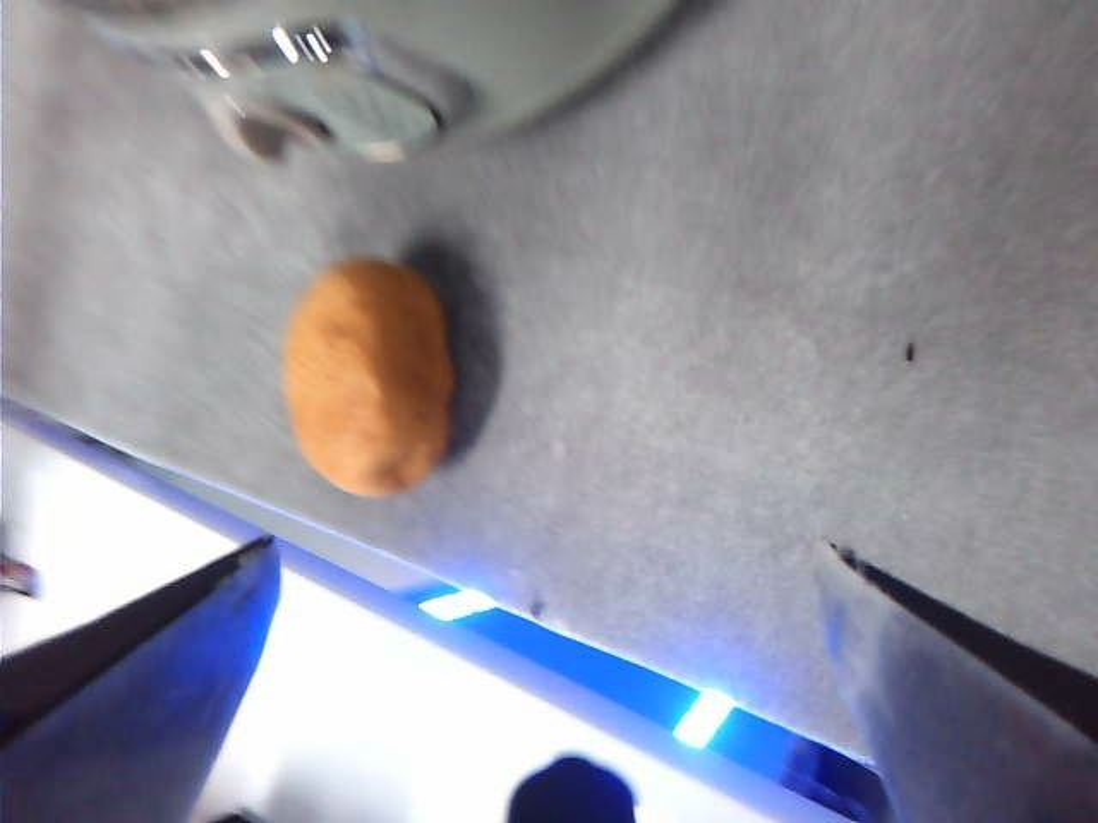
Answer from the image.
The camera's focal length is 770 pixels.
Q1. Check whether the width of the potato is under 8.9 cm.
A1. yes

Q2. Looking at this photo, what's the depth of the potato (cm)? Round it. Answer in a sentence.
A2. The potato has a depth from the camera of 28 cm.

